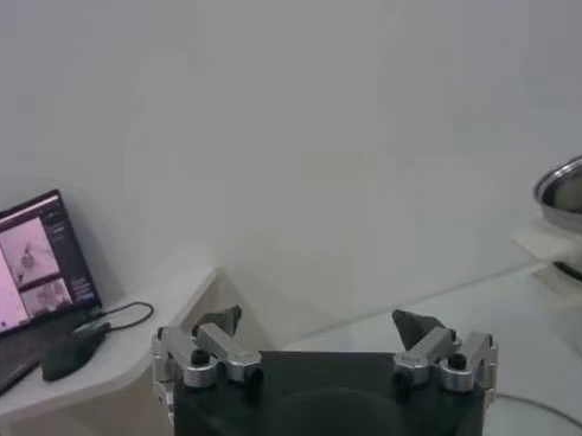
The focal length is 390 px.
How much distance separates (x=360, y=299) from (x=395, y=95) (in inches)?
14.97

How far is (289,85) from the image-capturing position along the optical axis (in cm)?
67.6

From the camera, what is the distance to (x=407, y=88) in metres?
0.652

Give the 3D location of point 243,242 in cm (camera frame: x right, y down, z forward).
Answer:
(-9.1, 4.7, 75.8)

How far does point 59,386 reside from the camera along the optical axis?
49.6 centimetres

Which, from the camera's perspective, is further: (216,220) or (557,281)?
(216,220)

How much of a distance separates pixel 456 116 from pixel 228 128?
39.9 centimetres

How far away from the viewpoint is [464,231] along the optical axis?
2.286 feet

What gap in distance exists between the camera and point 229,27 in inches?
26.22

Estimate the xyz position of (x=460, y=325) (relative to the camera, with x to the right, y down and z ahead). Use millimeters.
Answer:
(273, 173, 617)

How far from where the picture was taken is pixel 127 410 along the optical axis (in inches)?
34.98

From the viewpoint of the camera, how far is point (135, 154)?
2.437 ft

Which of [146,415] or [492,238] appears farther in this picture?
[146,415]

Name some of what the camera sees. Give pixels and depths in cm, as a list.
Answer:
- laptop [5,273]: 79.9 cm

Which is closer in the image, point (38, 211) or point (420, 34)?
point (420, 34)

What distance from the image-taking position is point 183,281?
29.41 inches

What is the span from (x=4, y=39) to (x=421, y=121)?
0.766 metres

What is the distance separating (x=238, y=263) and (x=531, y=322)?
50.7 cm
